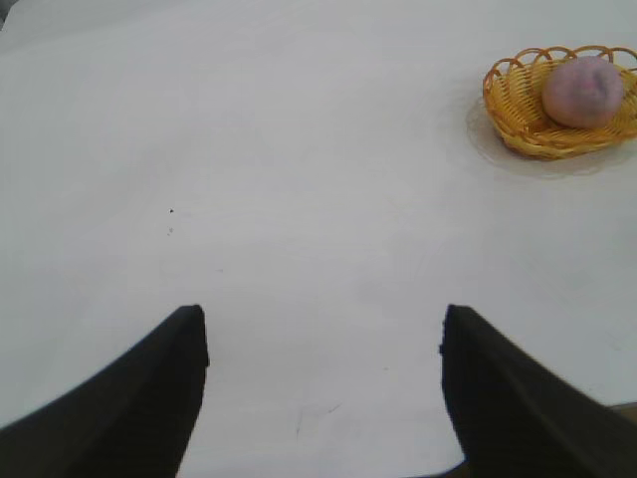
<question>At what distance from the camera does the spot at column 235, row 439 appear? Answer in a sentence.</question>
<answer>It's roughly 32.3 cm from the lens.</answer>
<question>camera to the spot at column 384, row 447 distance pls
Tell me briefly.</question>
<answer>Somewhere near 32.2 cm.</answer>
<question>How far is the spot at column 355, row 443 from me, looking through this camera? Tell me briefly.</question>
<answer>Estimated at 32.3 cm.</answer>
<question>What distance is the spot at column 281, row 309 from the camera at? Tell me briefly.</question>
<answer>Roughly 37.4 cm from the viewpoint.</answer>
